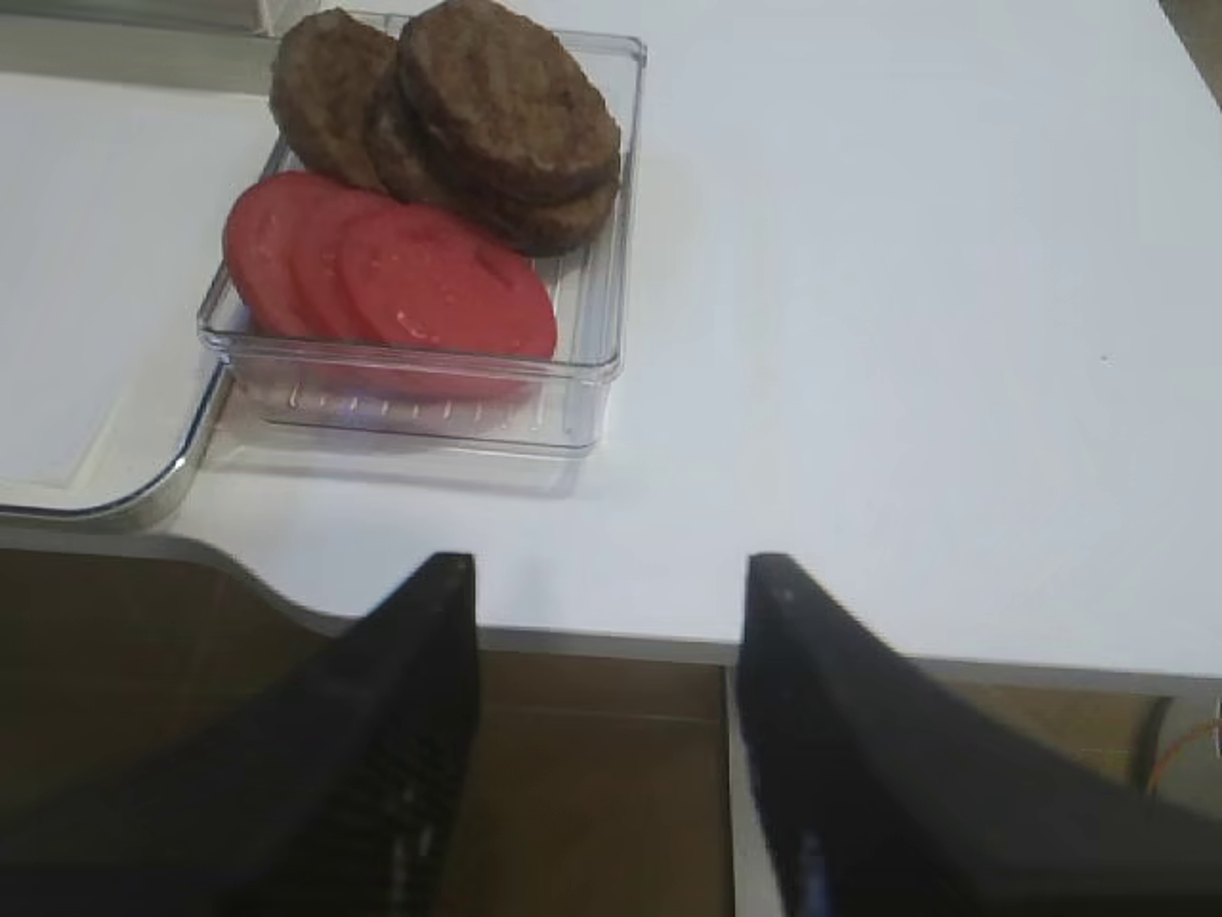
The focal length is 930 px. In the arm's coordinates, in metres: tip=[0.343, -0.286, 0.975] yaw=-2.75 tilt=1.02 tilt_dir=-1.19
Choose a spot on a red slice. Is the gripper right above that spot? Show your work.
Red slice: pixel (270, 211)
Spot straight below the gripper: (593, 881)
Error right in the picture ≈ -0.115 m
Error up in the picture ≈ 0.197 m
Picture right, in the arm's axes = (cos(yaw), sin(yaw)) = (cos(-2.75), sin(-2.75)) = (-0.924, -0.382)
Picture up, in the arm's axes = (-sin(yaw), cos(yaw)) = (0.382, -0.924)
Move = error right · picture right + error up · picture up = -0.115 · (-0.924, -0.382) + 0.197 · (0.382, -0.924) = (0.182, -0.138) m
Goal = tip + move = (0.343, -0.286) + (0.182, -0.138) = (0.525, -0.424) m
Length of the move = √(0.182² + (-0.138)²) = 0.228 m
Lined up (within 0.02 m)? 0.228 ≥ 0.02, so no
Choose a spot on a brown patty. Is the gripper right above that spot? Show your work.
Brown patty: pixel (493, 85)
Spot straight below the gripper: (593, 881)
Error right in the picture ≈ -0.044 m
Error up in the picture ≈ 0.265 m
Picture right, in the arm's axes = (cos(yaw), sin(yaw)) = (cos(-2.75), sin(-2.75)) = (-0.924, -0.382)
Picture up, in the arm's axes = (-sin(yaw), cos(yaw)) = (0.382, -0.924)
Move = error right · picture right + error up · picture up = -0.044 · (-0.924, -0.382) + 0.265 · (0.382, -0.924) = (0.142, -0.228) m
Goal = tip + move = (0.343, -0.286) + (0.142, -0.228) = (0.485, -0.514) m
Length of the move = √(0.142² + (-0.228)²) = 0.269 m
Lined up (within 0.02 m)? 0.269 ≥ 0.02, so no
